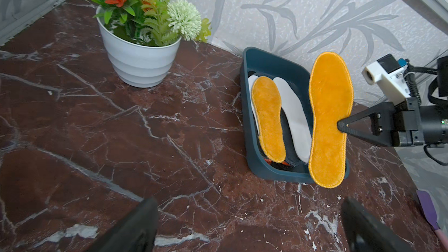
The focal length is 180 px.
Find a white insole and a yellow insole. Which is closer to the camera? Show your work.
White insole: pixel (290, 102), depth ≈ 48.7 cm
Yellow insole: pixel (330, 77), depth ≈ 34.8 cm
Comparison: 34.8 < 48.7
Closer to the camera: yellow insole
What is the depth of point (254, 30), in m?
0.582
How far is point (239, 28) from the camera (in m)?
0.574
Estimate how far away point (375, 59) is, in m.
0.693
